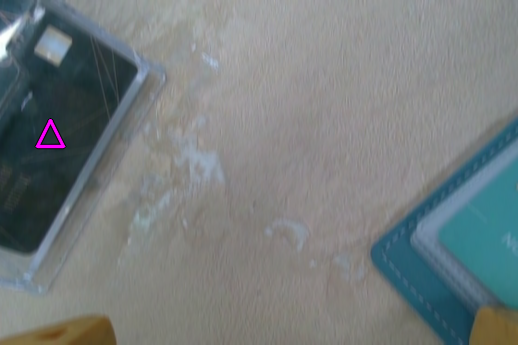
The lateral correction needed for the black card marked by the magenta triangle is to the left.
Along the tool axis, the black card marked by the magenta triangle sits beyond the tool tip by 5.9 centimeters.
